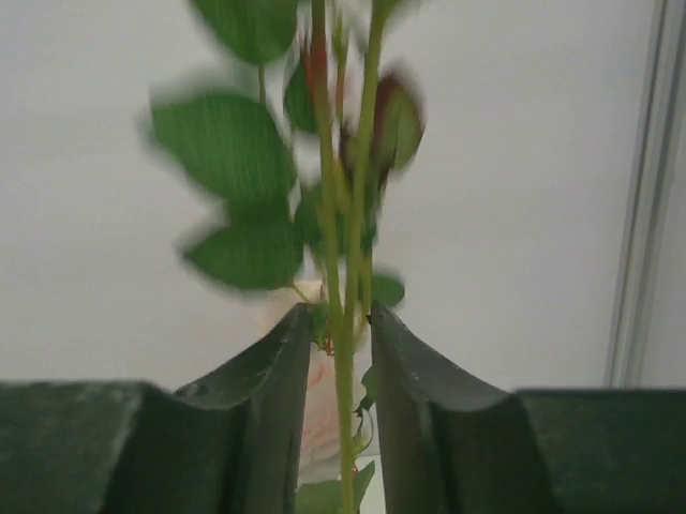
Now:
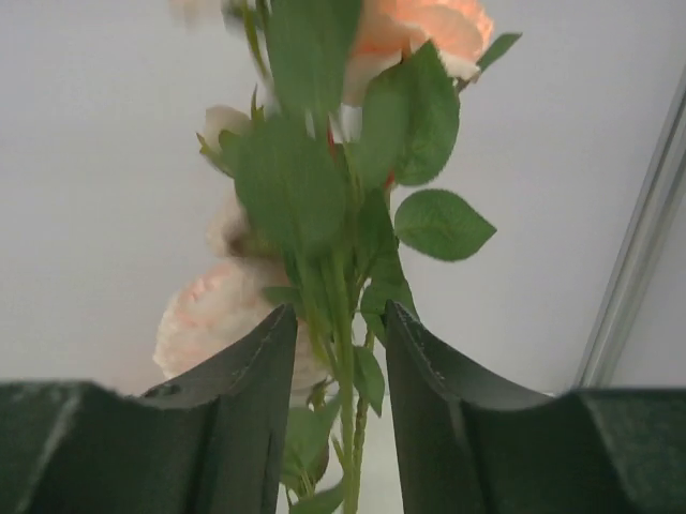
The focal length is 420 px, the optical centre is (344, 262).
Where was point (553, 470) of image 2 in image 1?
on the gripper
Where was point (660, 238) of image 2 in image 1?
[652, 278]
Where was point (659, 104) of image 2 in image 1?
[624, 161]
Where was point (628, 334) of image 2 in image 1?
[642, 372]
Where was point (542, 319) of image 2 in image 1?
[556, 365]
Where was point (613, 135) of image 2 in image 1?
[589, 192]
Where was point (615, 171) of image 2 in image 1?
[598, 222]
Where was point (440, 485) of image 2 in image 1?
on the gripper
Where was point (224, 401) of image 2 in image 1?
on the gripper
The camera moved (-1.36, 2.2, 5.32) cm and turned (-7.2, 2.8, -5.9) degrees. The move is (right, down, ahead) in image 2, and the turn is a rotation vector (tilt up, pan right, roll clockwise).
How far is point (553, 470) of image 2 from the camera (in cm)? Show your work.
Match in image 1: it moves with the camera, so can't triangulate
Depth ≈ 3.7 cm
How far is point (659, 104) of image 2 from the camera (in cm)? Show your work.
Match in image 1: (624, 161)
Lens distortion: small
Without the rotation = (624, 161) rotated by (7.2, -2.8, 5.9) degrees = (616, 136)
Disparity in x = 616 − 659 = -43 px
Pixels from centre = 616 − 344 = 272 px
Depth = (focal length × move right − pixels from centre × move ahead) ÷ disparity = (420 × (-1.36) − 272 × 5.32) ÷ (-43) = (-571.2 − 1447.04) ÷ (-43) = -2018.24 ÷ (-43) = 46.9 cm
